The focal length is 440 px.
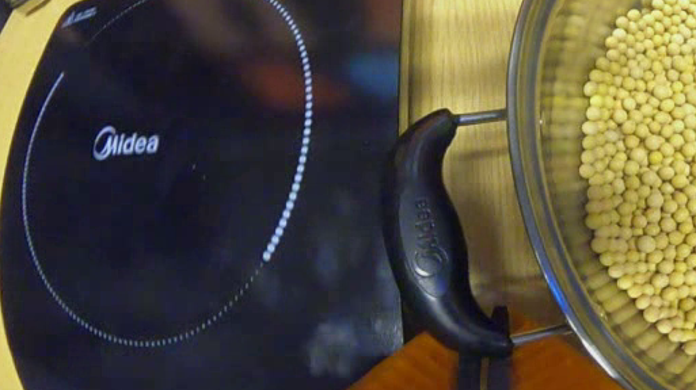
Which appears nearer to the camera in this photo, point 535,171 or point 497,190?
point 535,171

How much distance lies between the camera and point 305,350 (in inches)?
5.05

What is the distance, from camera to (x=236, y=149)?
6.04 inches

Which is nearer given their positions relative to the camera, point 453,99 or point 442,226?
point 442,226

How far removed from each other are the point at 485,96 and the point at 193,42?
0.134 meters

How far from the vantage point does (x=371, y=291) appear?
0.418 feet

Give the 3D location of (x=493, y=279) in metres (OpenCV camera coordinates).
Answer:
(0.052, 0.037, 0.153)

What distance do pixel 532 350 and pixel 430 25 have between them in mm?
167

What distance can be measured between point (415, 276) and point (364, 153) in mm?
51

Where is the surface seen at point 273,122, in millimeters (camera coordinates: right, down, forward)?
(-27, -28, 151)

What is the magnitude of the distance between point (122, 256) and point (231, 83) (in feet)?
0.297

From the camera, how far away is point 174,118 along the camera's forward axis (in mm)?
167

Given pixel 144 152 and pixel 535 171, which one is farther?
pixel 144 152

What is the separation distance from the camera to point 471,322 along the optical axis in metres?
0.109

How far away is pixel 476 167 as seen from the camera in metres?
0.165

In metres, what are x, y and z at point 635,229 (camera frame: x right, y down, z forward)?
(0.102, 0.018, 0.132)

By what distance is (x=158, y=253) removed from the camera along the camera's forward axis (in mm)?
154

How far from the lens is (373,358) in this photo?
0.122 metres

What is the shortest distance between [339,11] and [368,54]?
0.029 m

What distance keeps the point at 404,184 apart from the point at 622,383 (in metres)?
0.082

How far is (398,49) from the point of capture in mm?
145
